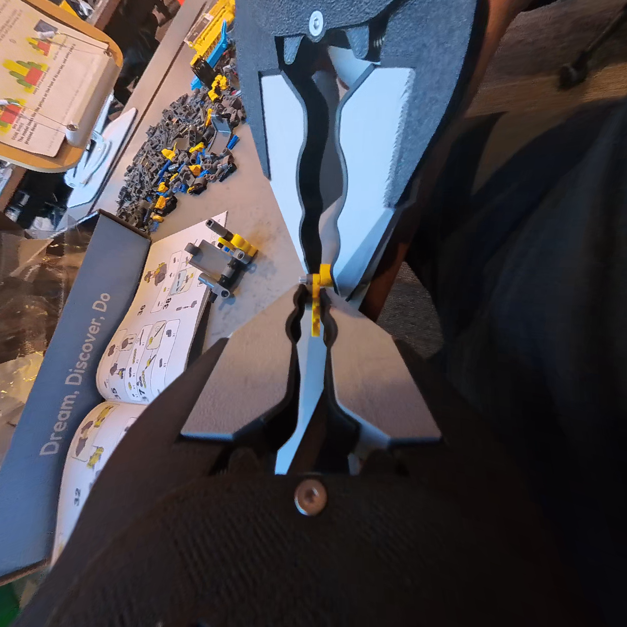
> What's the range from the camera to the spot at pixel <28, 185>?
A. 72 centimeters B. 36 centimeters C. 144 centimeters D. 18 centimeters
C
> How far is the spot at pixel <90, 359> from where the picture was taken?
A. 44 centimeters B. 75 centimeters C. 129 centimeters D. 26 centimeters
D
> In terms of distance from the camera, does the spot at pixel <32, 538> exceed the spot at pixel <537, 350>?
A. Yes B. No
A
